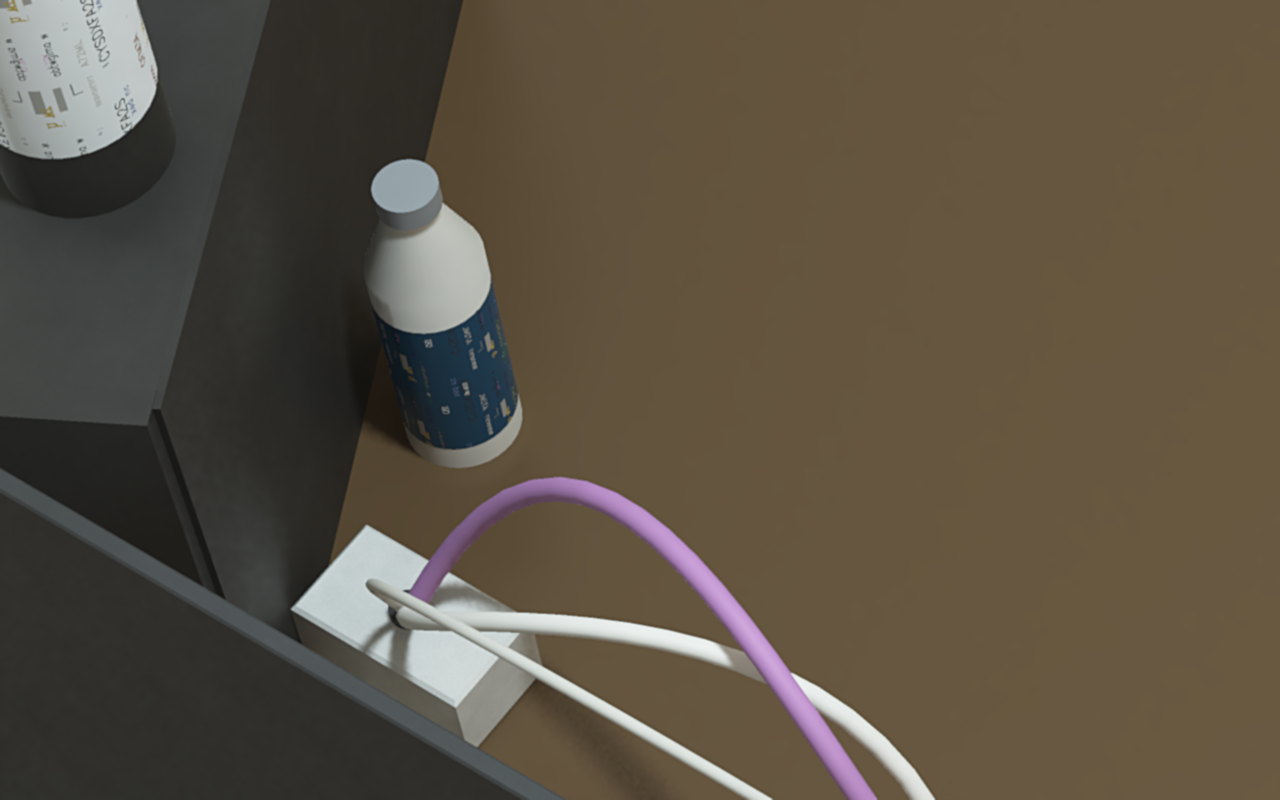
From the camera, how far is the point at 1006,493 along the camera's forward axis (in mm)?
2096

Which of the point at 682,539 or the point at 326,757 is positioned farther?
the point at 682,539

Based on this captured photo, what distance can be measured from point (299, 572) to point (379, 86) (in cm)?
24.6

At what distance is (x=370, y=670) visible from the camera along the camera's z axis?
204.4 centimetres

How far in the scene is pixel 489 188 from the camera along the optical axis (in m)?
2.238

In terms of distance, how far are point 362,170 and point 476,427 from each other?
0.133 metres

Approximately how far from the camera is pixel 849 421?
213.1 cm

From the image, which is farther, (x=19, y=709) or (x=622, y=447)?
(x=622, y=447)

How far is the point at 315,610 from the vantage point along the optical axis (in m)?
2.047

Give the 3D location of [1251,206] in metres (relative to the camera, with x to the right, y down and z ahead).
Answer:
(0.294, -0.093, 2.177)

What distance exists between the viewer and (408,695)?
2.037 m

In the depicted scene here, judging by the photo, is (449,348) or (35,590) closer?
(35,590)

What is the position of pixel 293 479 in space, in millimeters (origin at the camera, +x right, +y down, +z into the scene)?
(-156, 36, 2045)

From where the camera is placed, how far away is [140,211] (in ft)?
6.222

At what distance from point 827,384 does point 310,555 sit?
26.0 centimetres

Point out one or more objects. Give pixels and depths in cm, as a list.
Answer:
- bottle [439,322]: 205.0 cm

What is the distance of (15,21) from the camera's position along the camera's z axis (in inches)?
70.72

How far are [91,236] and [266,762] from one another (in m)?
0.337
